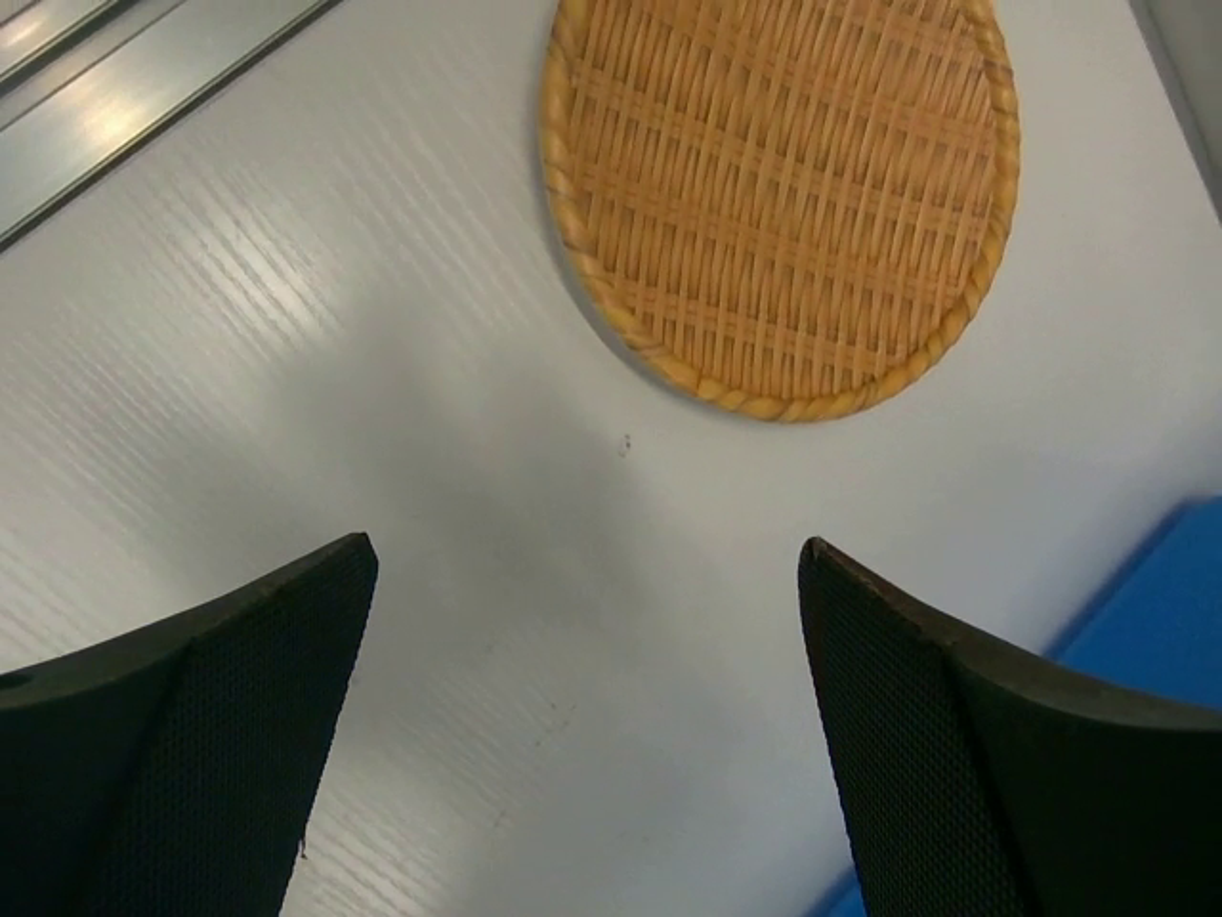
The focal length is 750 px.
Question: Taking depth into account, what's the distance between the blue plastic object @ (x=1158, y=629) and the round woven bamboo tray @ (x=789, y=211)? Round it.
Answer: About 23 cm.

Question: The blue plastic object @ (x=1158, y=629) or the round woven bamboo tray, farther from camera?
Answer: The blue plastic object.

